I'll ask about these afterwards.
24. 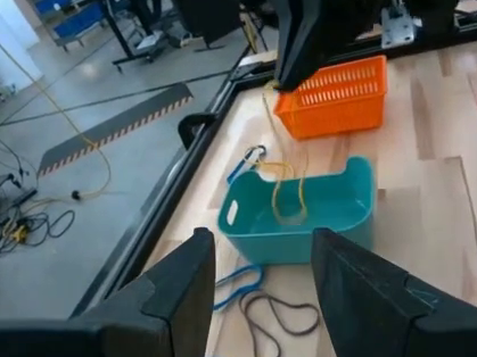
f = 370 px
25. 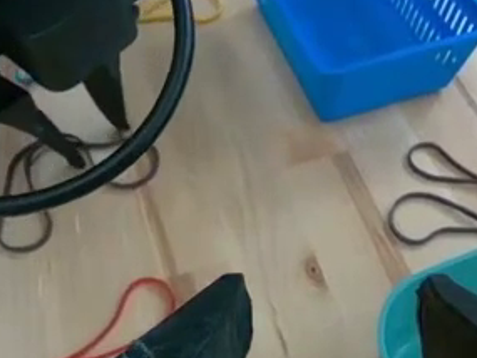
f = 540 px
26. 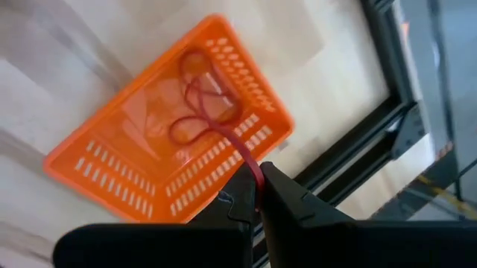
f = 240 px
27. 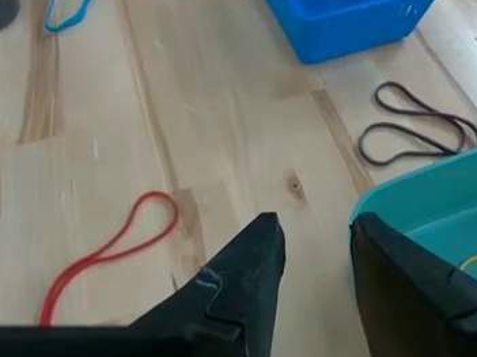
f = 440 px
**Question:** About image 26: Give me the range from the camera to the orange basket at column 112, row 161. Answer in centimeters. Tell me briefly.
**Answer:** 21 cm or so.

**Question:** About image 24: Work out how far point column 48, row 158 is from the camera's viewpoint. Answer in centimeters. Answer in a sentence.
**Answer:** It's roughly 325 cm from the lens.

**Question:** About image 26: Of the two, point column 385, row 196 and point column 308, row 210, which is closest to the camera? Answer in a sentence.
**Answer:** Point column 308, row 210 is the nearer one.

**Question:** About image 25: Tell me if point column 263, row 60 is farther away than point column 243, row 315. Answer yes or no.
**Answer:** Yes.

